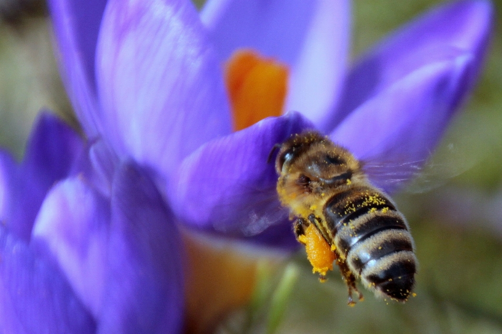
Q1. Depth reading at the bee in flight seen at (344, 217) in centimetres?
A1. That's 5.4 centimetres.

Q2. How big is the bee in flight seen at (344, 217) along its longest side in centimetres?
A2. 1.2 centimetres or so.

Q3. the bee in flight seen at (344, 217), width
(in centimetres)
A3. Roughly 0.6 centimetres.

